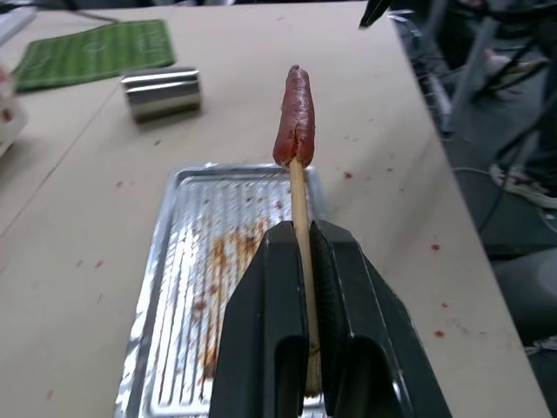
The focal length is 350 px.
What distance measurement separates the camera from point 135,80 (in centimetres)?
37.2

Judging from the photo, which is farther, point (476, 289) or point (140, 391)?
point (476, 289)

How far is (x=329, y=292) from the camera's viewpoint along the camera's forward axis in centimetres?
6.9

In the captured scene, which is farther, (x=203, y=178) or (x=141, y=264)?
(x=203, y=178)

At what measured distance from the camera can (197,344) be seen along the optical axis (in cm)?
21.0

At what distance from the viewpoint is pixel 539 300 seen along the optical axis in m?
0.369

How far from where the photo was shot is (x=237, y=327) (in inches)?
2.43

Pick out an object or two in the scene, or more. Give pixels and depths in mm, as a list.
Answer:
- thin pale wooden skewer (298, 209): 102 mm

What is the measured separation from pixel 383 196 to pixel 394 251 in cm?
5.9

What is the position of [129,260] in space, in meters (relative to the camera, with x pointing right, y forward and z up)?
(-0.114, 0.263, -0.039)

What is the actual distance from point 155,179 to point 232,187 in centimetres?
8.2

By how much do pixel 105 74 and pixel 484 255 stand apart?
522 mm

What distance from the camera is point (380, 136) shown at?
0.355m

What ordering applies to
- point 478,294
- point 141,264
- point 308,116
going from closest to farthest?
1. point 308,116
2. point 478,294
3. point 141,264

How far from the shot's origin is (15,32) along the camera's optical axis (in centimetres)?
62.9

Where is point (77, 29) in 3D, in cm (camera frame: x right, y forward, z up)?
(-38.4, 64.8, 34.8)

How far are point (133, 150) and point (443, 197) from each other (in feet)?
1.018

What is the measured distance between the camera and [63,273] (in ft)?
0.855
